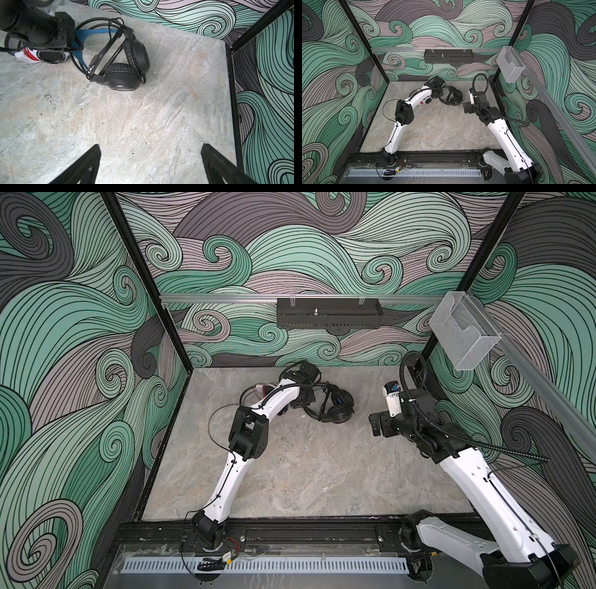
Q1. From what the wrist cam shows, up or down to be dead-on the black-centred cup at (50,57)?
A1. up

Q2. need the TCP aimed at the black headphones at (125,70), camera frame up or down?
A2. up

Q3. What's the depth to the black headphones at (125,70)?
A3. 270 millimetres

Q4. Tell me if the black-centred cup at (50,57) is further right than the fingers.
A4. no

Q5. How far is the black-centred cup at (50,57) from where the picture was taken?
A5. 329 millimetres

